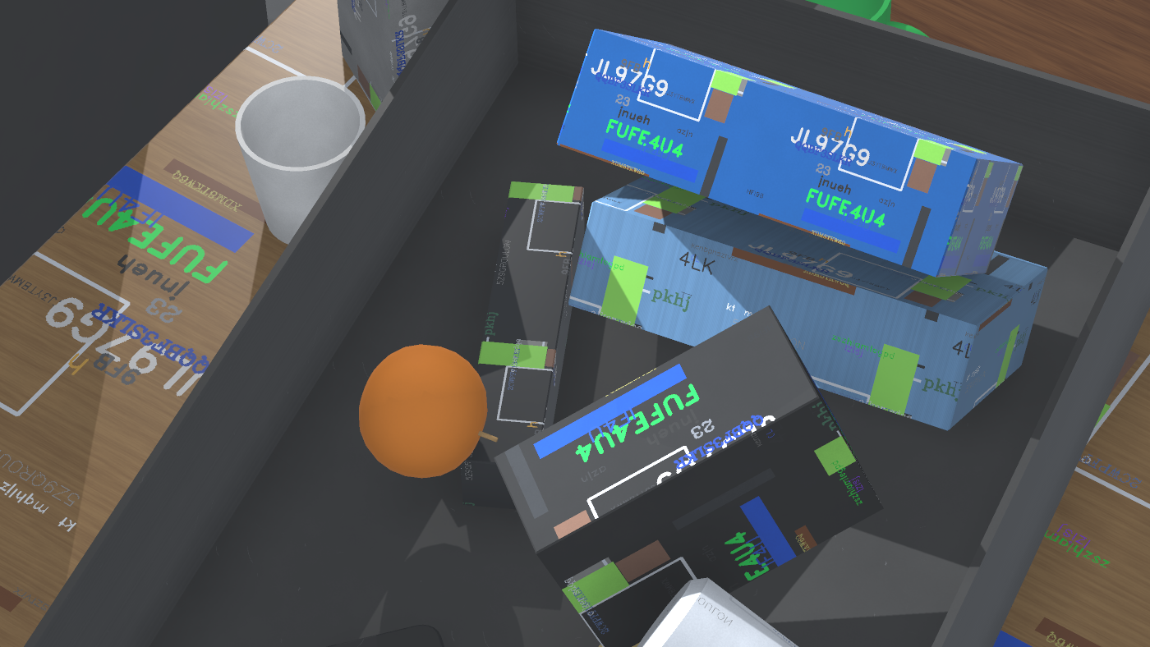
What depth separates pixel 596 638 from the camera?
1.893 m

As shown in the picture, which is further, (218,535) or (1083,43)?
(1083,43)

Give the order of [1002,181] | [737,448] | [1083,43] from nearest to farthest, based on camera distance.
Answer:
[737,448], [1002,181], [1083,43]

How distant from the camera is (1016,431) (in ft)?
6.695

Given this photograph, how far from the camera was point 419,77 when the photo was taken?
207.3 centimetres

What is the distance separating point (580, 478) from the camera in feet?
6.074

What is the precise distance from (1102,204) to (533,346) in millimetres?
328

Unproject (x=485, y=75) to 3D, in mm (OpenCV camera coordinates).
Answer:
(-51, -141, 2175)

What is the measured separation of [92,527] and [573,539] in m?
0.310

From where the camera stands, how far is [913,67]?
6.833 feet

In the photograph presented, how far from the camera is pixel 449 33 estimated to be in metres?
2.097

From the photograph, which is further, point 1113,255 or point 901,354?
point 1113,255

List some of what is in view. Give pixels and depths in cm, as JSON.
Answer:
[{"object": "box", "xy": [789, 155], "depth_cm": 187.0}]

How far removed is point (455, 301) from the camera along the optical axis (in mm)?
2106

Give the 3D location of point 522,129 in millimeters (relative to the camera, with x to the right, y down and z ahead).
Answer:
(-30, -111, 2189)

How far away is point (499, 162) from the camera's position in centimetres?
217.2

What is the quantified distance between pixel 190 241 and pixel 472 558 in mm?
277

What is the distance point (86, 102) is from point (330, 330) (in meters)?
0.494
